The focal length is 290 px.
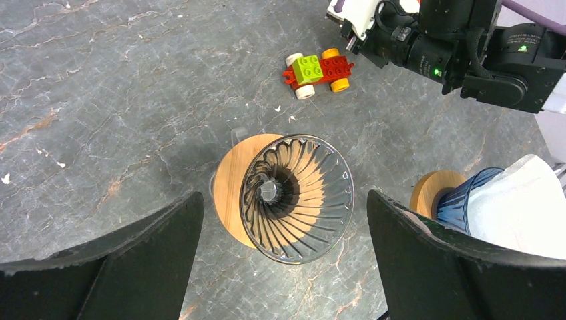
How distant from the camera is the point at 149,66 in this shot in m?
0.359

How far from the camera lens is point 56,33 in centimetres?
32.5

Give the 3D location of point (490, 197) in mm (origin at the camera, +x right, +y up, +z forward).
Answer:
(175, -31, 246)

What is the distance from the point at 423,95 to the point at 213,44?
0.382 meters

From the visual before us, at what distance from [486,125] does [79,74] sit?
0.707 metres

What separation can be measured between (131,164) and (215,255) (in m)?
0.149

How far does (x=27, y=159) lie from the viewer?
30.1 cm

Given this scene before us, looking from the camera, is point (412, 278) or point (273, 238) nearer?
point (412, 278)

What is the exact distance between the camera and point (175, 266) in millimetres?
110

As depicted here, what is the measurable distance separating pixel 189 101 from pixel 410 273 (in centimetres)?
34.2

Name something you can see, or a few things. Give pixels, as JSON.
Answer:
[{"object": "glass dripper", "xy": [297, 190]}]

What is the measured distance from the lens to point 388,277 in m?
0.116

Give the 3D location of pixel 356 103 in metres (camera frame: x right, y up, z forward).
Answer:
(0.112, 0.094, 0.473)

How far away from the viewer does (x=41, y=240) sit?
0.971ft

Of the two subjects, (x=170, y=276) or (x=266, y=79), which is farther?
(x=266, y=79)

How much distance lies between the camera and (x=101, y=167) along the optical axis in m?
0.325

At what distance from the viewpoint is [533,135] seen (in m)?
0.655

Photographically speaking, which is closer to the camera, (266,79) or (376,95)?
(266,79)
